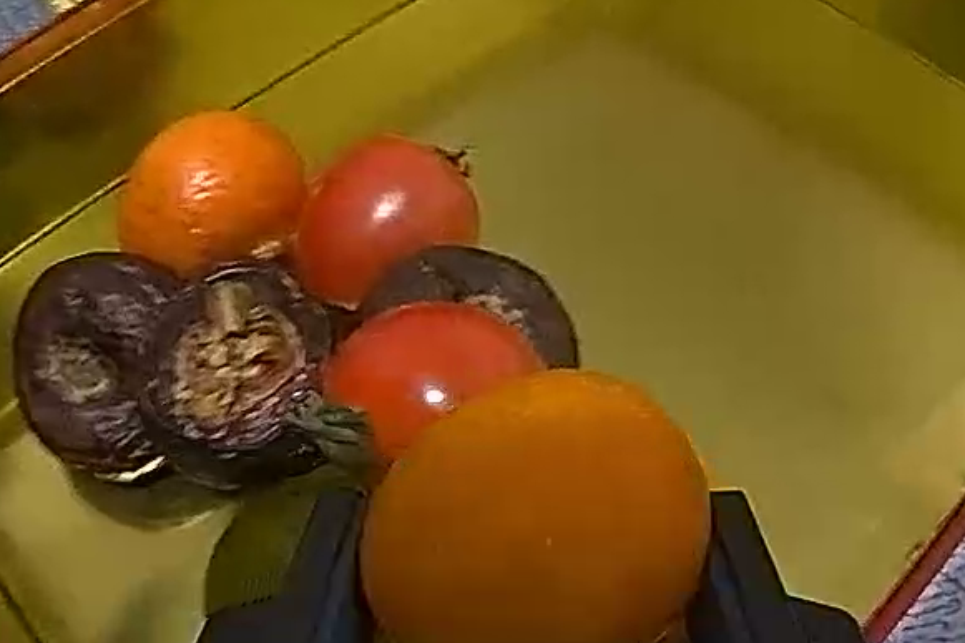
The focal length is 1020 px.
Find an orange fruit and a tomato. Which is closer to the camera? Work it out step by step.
Orange fruit: at (537, 535), depth ≈ 9.7 cm
Tomato: at (417, 363), depth ≈ 13.0 cm
Depths: 9.7 < 13.0
Closer to the camera: orange fruit
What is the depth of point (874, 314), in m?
0.20
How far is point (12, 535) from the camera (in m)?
0.17
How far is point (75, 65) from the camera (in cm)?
18.8
